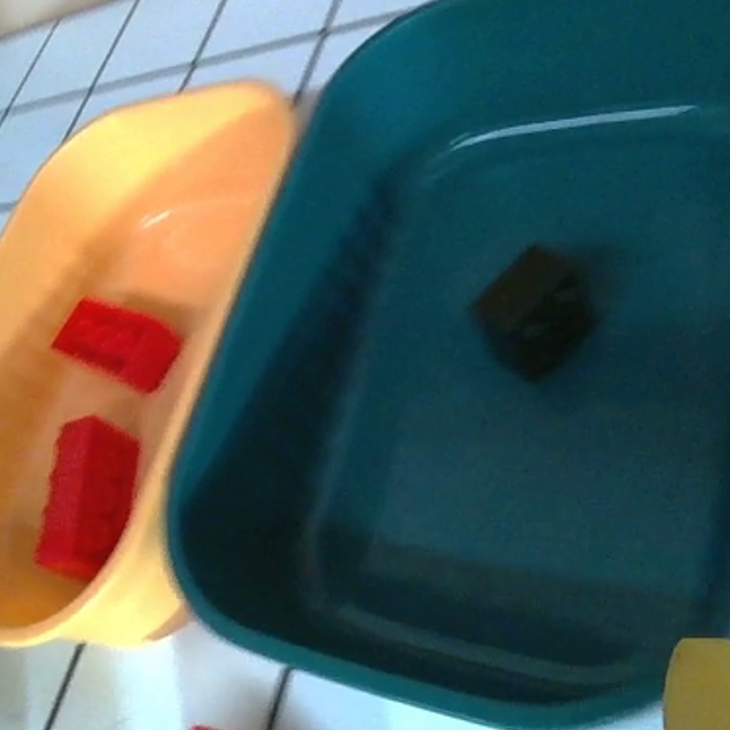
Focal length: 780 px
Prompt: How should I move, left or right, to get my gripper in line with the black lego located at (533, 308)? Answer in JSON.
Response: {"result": "right"}

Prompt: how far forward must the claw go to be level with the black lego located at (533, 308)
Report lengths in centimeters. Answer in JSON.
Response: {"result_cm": 16.4}

